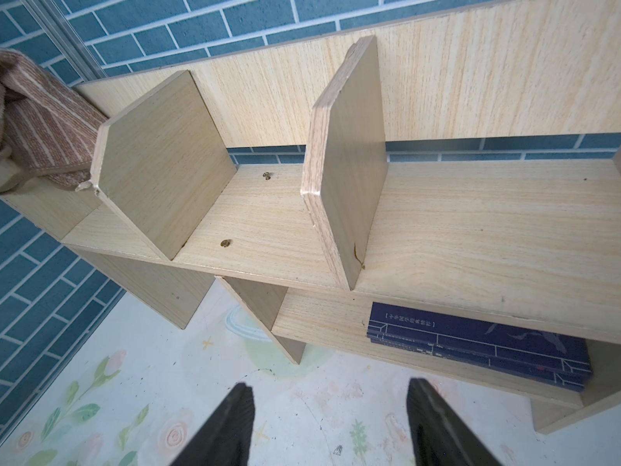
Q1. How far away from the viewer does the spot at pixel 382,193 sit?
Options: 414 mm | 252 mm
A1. 252 mm

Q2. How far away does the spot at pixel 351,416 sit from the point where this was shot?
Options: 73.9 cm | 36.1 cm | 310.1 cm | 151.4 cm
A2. 36.1 cm

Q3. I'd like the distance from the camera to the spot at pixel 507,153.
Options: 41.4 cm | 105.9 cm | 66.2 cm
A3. 41.4 cm

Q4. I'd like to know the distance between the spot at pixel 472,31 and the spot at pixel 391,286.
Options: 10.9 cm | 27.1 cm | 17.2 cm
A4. 17.2 cm

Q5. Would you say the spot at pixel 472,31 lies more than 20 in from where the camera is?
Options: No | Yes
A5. No

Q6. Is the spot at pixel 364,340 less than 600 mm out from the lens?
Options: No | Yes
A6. Yes

